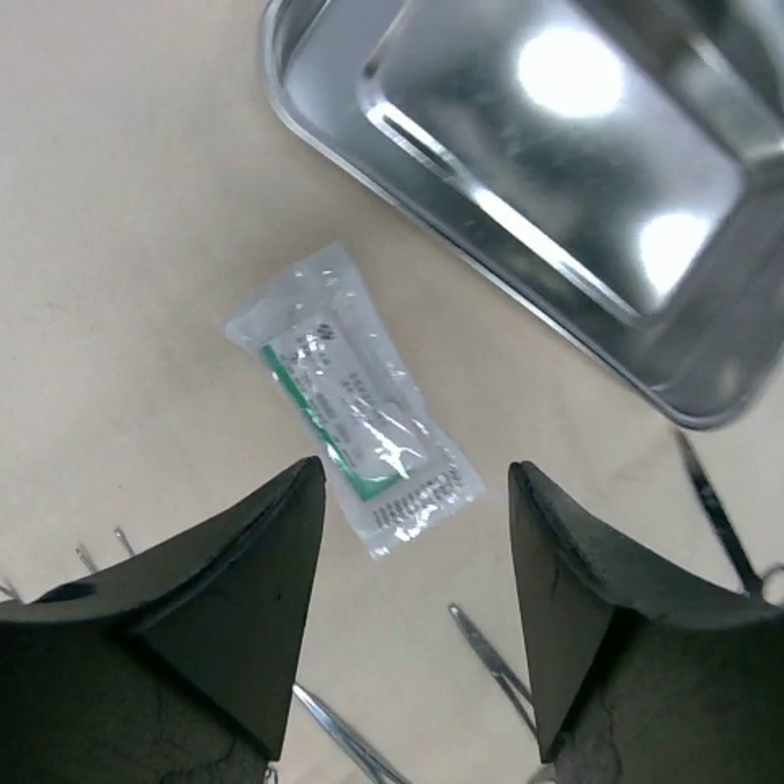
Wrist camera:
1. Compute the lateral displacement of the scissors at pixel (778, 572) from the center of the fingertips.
About 19 cm to the right.
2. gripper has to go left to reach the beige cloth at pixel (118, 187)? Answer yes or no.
yes
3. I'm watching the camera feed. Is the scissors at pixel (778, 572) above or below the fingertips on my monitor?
In the photo, the scissors at pixel (778, 572) is below the fingertips.
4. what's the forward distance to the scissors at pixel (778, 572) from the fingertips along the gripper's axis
7 cm along the approach axis.
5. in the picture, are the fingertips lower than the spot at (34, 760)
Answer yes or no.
No.
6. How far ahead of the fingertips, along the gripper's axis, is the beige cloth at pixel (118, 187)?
13 cm ahead.
